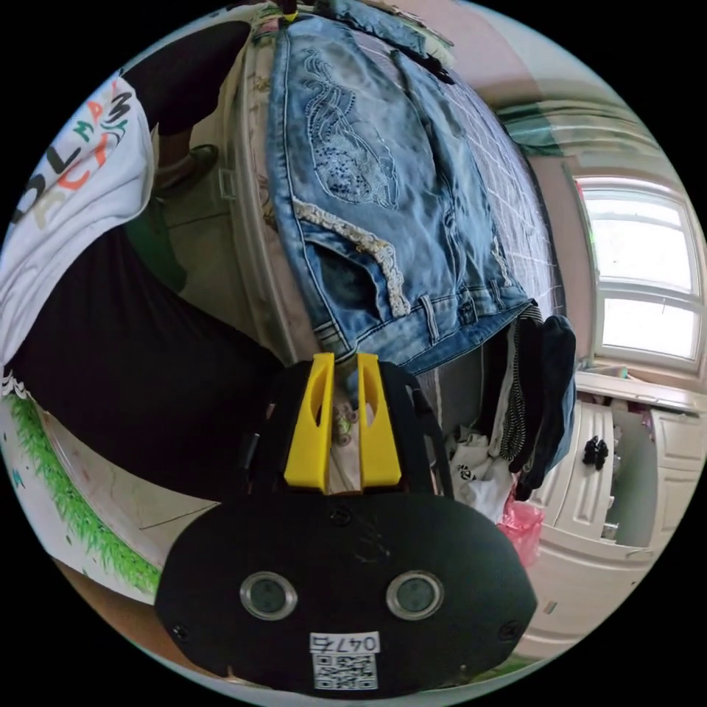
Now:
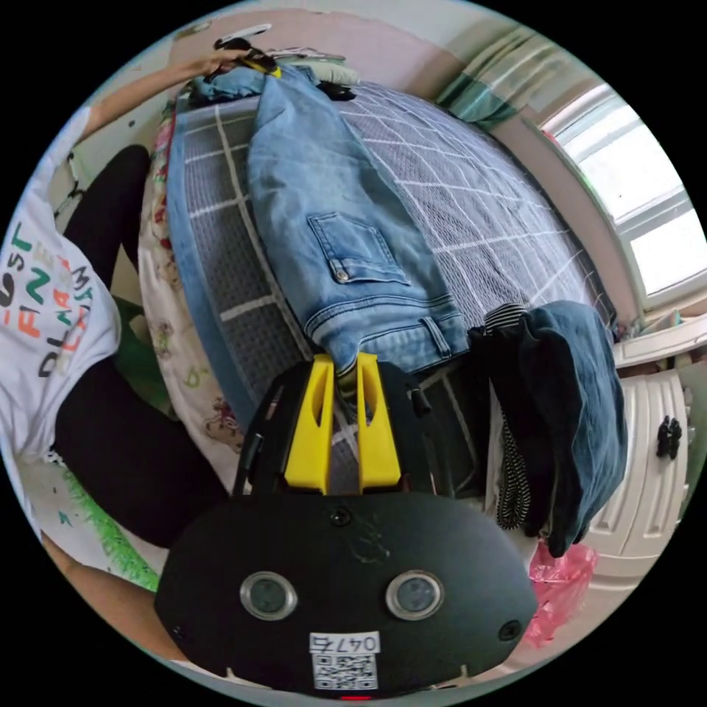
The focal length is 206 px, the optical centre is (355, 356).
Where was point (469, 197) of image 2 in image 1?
[508, 212]
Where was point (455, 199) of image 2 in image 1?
[502, 211]
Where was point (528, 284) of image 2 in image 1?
hidden
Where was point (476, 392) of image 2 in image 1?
[494, 357]
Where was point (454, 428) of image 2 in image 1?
[478, 379]
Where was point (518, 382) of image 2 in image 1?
[536, 355]
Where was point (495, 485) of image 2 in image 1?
[500, 425]
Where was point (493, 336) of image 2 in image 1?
[526, 323]
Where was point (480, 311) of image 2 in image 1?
hidden
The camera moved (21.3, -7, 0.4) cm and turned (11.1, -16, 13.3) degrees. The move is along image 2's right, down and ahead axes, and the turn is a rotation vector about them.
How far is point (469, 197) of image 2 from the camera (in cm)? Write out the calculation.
Same point in image 1: (508, 212)
Lens distortion: too large to triangulate
Depth: about 43.9 cm
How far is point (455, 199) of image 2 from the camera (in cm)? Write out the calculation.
Same point in image 1: (502, 211)
Lens distortion: too large to triangulate
Depth: about 41.0 cm
